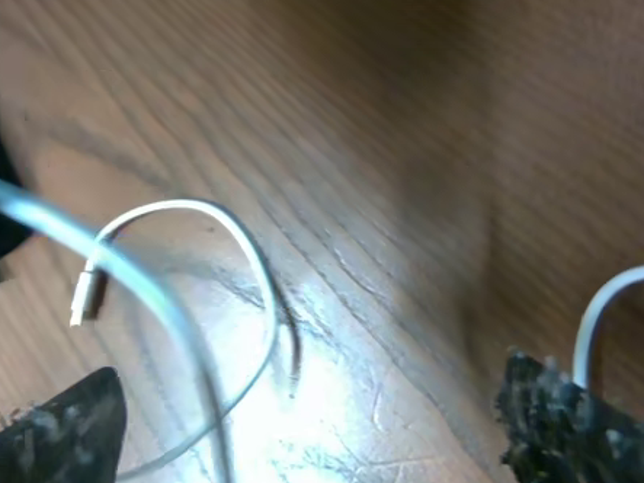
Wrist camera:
From the viewpoint of this photo, the metal plug at (83, 290) is 0.204 meters away.
The spot at pixel (502, 482) has a depth from the camera of 0.144 meters.
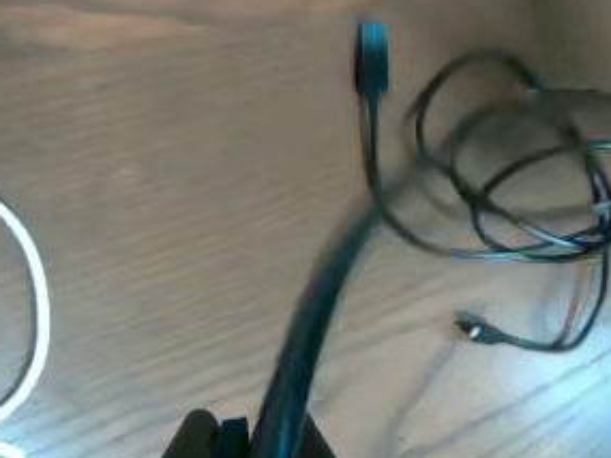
From the viewpoint of this photo, the loose coil at (545, 170) is 0.457 meters away.
The spot at pixel (444, 452) has a depth from the camera of 0.388 meters.
